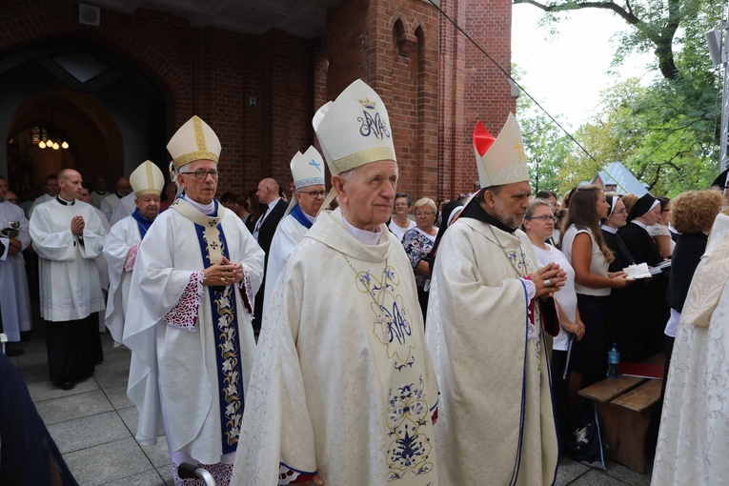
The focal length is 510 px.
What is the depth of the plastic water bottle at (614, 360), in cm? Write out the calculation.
Edges: (614, 342), (612, 379)
Physical span ≈ 31.8 cm
Span in pixels = sqrt((614 - 612)^2 + (379 - 342)^2) = 37 px
Depth = focal length * physical span / span in pixels = 510 * 31.8 / 37 = 438.3 cm
